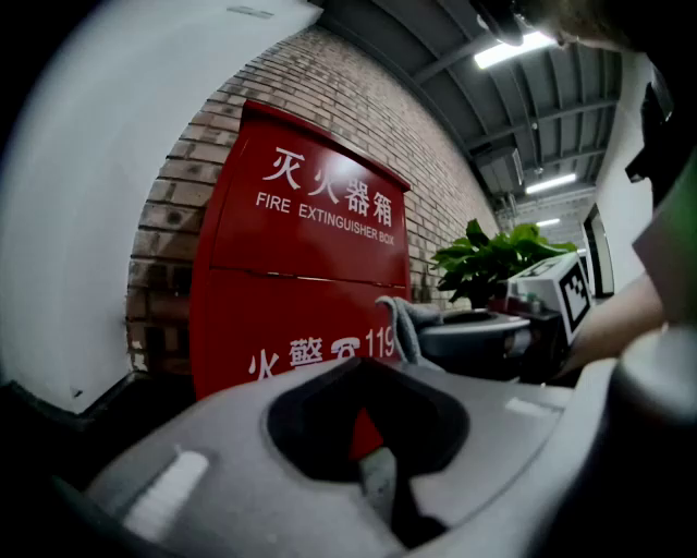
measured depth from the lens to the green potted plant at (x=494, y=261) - 397 millimetres
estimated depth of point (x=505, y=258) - 383 millimetres
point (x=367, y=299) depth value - 250 millimetres
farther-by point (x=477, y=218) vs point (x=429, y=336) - 1629 millimetres
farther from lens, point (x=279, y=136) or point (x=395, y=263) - point (x=395, y=263)
